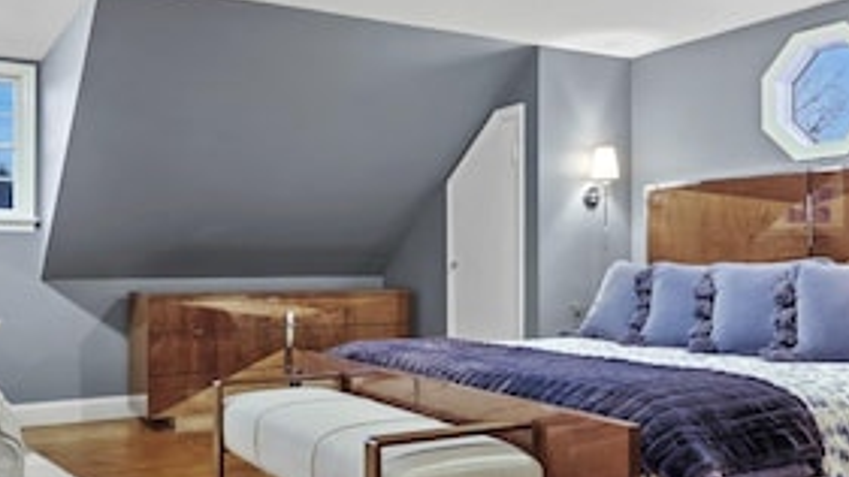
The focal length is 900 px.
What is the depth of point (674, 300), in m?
3.953
